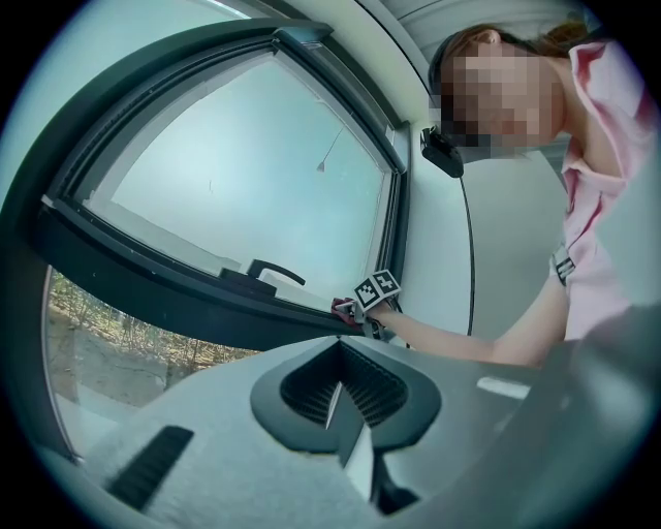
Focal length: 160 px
How far away from the viewer does the cloth seen at (347,317) sit in centimetres?
40.8 cm.
How far away from the viewer does the spot at (431,207) sit in centimetres?
60.0 cm.
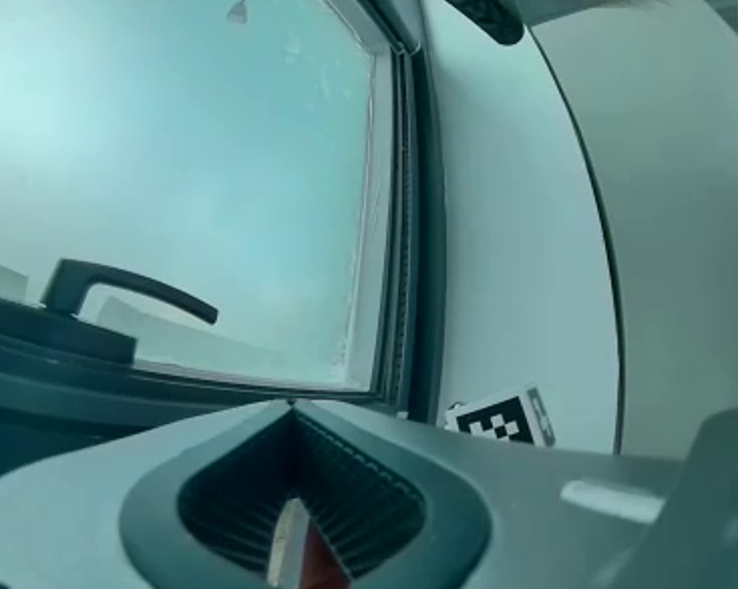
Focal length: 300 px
How far away from the viewer does the square marker seen at (501,421) sit in centimetres?
23.3 cm.
How far away from the viewer does the spot at (322,346) sit in centimetres?
42.7 cm.
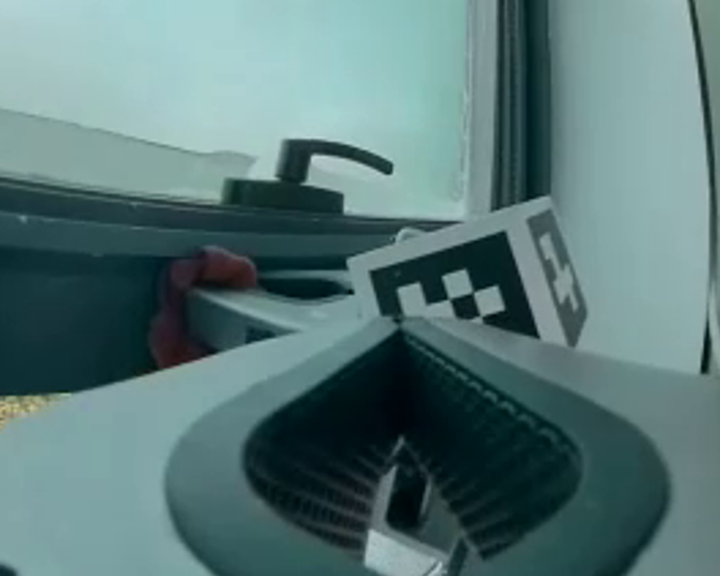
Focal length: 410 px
How far away from the viewer does the cloth seen at (173,331) sit in centimetres?
23.9 cm.
How far away from the viewer does the spot at (478,271) sit in centimetres?
13.6 cm.
